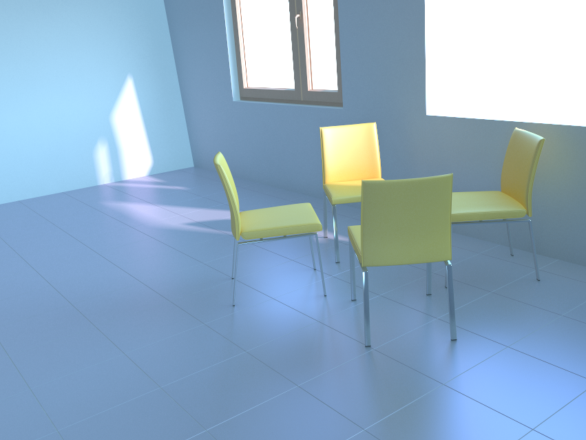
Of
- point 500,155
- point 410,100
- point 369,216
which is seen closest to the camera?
point 369,216

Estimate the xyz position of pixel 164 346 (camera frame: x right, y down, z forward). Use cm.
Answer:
(-55, 55, 263)

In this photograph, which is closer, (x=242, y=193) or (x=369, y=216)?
(x=369, y=216)

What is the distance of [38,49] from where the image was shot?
212 inches

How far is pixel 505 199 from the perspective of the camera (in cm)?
308

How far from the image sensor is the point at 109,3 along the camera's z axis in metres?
5.74

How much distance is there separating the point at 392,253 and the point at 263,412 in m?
0.79

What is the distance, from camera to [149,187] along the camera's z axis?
18.3ft

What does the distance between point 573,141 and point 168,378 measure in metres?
2.22

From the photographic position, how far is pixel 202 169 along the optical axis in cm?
621

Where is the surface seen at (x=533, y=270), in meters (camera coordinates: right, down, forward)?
(1.22, 0.26, 3.13)

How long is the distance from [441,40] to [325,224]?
51.7 inches

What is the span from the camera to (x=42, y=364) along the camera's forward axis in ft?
8.39

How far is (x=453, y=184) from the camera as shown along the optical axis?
12.1ft

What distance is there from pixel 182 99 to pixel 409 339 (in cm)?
438

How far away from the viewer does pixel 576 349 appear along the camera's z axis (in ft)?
7.79

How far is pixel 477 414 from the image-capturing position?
6.66 feet

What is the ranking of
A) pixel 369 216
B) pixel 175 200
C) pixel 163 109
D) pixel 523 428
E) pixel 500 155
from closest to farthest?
1. pixel 523 428
2. pixel 369 216
3. pixel 500 155
4. pixel 175 200
5. pixel 163 109

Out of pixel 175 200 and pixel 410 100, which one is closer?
pixel 410 100

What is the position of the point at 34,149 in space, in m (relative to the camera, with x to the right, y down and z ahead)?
(-2.32, -0.64, 5.45)

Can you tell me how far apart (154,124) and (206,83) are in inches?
29.1

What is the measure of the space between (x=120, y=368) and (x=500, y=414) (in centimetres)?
146

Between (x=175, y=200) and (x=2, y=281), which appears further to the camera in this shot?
(x=175, y=200)
